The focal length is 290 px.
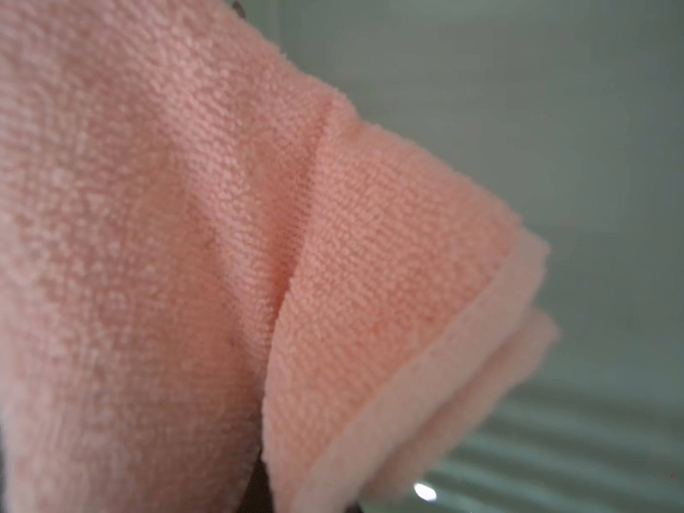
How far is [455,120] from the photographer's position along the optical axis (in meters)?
0.099

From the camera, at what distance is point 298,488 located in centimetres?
5.3

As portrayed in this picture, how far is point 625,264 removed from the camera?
0.302 ft

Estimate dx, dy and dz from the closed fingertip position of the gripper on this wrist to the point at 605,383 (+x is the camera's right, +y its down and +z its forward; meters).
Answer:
(0.091, -0.015, 0.003)

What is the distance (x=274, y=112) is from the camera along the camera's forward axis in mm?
61

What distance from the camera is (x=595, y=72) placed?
0.291 ft

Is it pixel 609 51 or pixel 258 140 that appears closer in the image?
pixel 258 140

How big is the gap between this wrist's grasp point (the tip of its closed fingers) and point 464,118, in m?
0.106

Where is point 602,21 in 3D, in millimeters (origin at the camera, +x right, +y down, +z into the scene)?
(68, -58, 87)

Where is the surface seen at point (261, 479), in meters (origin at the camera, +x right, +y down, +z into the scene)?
(-0.018, 0.046, 0.061)

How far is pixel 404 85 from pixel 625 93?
0.185 ft

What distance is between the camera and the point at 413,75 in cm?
10.1

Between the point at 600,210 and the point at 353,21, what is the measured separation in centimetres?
9.6

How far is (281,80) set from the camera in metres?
0.061

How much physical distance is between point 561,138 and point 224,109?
93 millimetres

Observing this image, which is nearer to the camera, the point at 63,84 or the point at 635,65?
the point at 63,84

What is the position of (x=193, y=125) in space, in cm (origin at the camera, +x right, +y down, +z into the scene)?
(-2.9, -2.4, 5.1)

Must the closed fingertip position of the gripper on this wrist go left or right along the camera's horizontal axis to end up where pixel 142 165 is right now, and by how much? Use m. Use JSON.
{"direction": "left", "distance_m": 0.020}

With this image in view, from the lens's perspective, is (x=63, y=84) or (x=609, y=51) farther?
(x=609, y=51)

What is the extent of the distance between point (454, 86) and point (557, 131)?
0.031 m

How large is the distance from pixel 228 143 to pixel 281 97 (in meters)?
0.017

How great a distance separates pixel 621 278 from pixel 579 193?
0.080 ft

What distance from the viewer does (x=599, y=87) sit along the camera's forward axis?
0.292ft

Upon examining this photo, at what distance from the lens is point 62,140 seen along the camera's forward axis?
4.0cm
